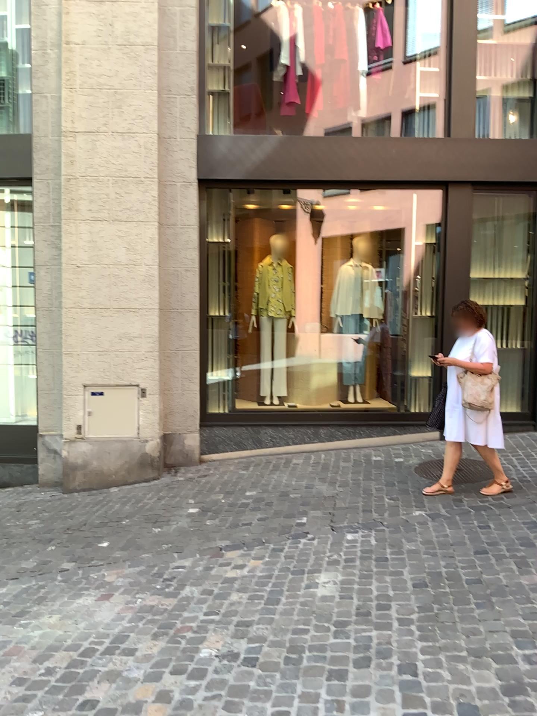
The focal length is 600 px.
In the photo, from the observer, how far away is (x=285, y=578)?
3539mm

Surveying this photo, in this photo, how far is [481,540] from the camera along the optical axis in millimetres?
3924

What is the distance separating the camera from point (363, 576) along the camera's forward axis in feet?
11.4

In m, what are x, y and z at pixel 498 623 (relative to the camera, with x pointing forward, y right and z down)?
(2.84, 1.08, 1.27)

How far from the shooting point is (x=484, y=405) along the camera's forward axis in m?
4.75

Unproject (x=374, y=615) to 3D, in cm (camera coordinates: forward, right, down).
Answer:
(300, 53, 130)

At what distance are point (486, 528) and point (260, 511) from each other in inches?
69.0

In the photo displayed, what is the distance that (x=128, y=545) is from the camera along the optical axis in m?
4.42

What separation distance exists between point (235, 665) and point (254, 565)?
115 centimetres

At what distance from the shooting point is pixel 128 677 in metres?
2.66

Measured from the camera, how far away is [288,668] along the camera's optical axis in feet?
8.51

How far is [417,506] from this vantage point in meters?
4.73

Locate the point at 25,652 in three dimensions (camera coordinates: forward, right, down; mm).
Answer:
(2971, -1215, 1470)

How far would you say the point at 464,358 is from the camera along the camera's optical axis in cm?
468
